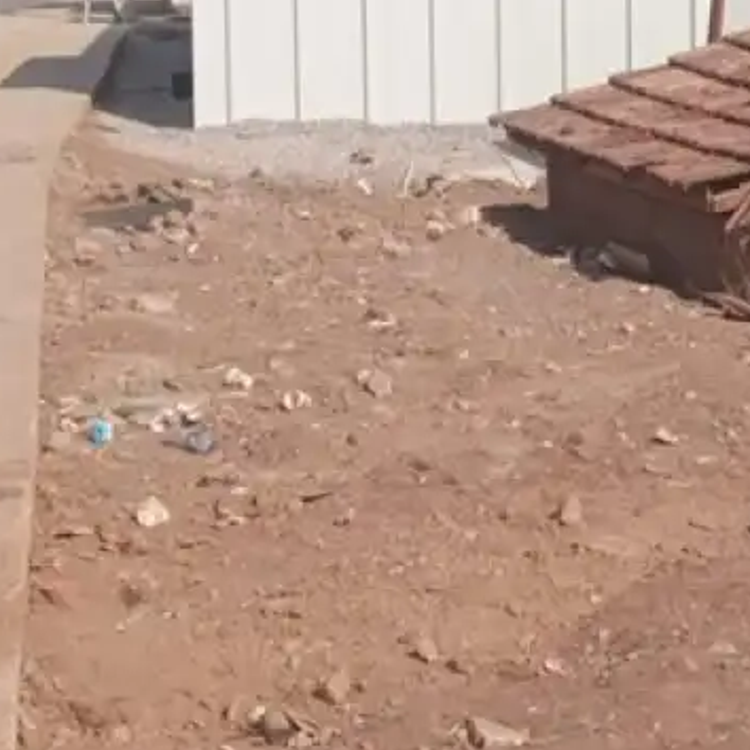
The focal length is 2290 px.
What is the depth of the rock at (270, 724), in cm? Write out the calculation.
Edges: (245, 725), (301, 725)
Real size ≈ 14.3 cm
Size in pixels = 301 − 245 = 56 px
Depth = focal length × real size / size in pixels = 2290 × 14.3 / 56 = 584.8 cm
